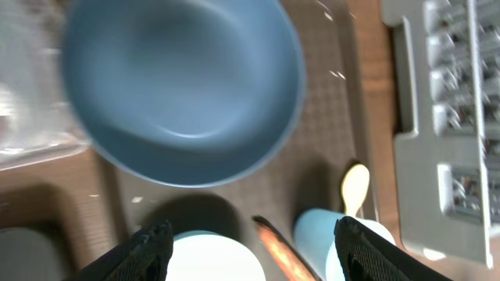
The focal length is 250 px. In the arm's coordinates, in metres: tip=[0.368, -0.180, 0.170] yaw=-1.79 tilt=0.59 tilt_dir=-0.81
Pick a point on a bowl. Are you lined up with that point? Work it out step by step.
Bowl: at (183, 69)
Where the gripper would land: (198, 183)
Error right in the image ≈ -0.011 m
Error up in the image ≈ 0.108 m
Image right, in the arm's axes = (cos(yaw), sin(yaw)) = (cos(-1.79), sin(-1.79)) = (-0.217, -0.976)
Image up, in the arm's axes = (-sin(yaw), cos(yaw)) = (0.976, -0.217)
Move = error right × image right + error up × image up = -0.011 × (-0.217, -0.976) + 0.108 × (0.976, -0.217) = (0.108, -0.013) m
Goal = tip + move = (0.368, -0.180) + (0.108, -0.013) = (0.476, -0.193) m
Length of the move = √(0.108² + (-0.013)²) = 0.109 m
Lined up (within 0.02 m)? 0.109 ≥ 0.02, so no
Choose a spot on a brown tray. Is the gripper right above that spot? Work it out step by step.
Brown tray: at (292, 186)
Where the gripper would land: (198, 183)
Error right in the image ≈ 0.117 m
Error up in the image ≈ -0.016 m
Image right, in the arm's axes = (cos(yaw), sin(yaw)) = (cos(-1.79), sin(-1.79)) = (-0.217, -0.976)
Image up, in the arm's axes = (-sin(yaw), cos(yaw)) = (0.976, -0.217)
Move = error right × image right + error up × image up = 0.117 × (-0.217, -0.976) + (-0.016) × (0.976, -0.217) = (-0.041, -0.111) m
Goal = tip + move = (0.368, -0.180) + (-0.041, -0.111) = (0.327, -0.291) m
Length of the move = √((-0.041)² + (-0.111)²) = 0.118 m
Lined up (within 0.02 m)? 0.118 ≥ 0.02, so no
